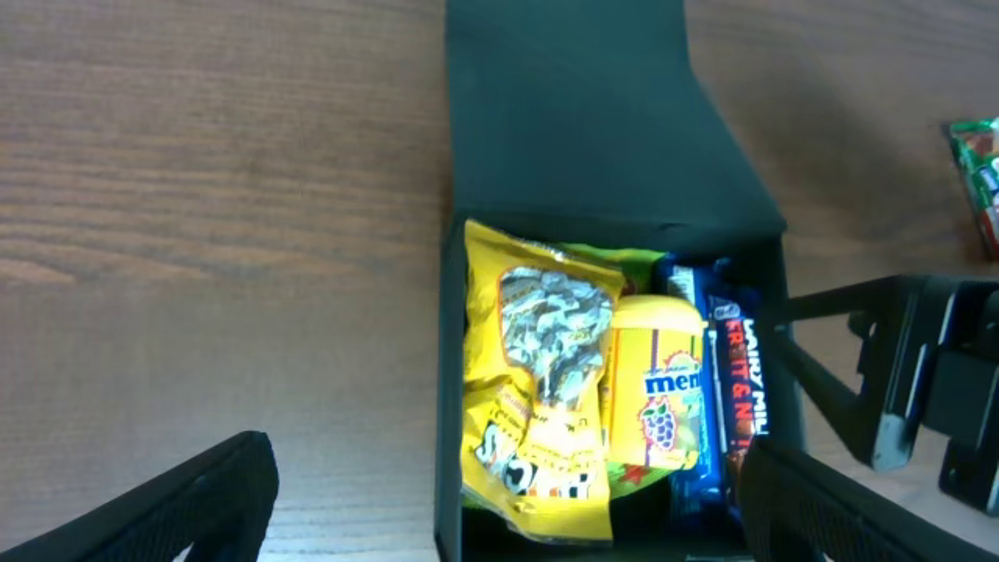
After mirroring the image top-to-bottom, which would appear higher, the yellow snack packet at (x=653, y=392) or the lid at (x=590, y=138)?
The yellow snack packet
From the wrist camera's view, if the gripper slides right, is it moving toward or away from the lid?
Toward
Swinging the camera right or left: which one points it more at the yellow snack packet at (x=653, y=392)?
Right
